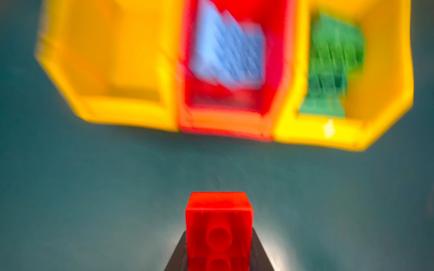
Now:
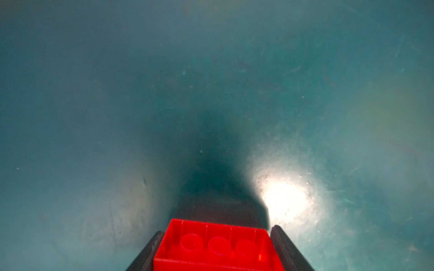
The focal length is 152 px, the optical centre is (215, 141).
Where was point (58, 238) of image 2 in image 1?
[122, 257]
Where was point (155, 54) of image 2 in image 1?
[194, 186]
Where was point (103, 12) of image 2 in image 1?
[180, 167]
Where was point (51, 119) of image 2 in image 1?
[144, 200]
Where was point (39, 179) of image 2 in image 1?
[127, 224]
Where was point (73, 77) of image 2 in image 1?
[160, 186]
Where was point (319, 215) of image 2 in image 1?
out of view
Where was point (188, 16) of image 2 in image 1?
[210, 177]
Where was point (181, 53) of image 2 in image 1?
[204, 189]
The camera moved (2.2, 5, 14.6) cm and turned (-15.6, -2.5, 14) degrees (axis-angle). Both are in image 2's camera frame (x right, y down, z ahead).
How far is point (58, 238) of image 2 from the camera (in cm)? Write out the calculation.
Same point in image 1: (122, 257)
Lens distortion: small, but non-square pixels can throw off triangulation
Depth ≈ 10.4 cm
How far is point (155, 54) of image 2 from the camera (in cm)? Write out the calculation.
Same point in image 1: (194, 186)
Lens distortion: small, but non-square pixels can throw off triangulation
Depth ≈ 8.5 cm
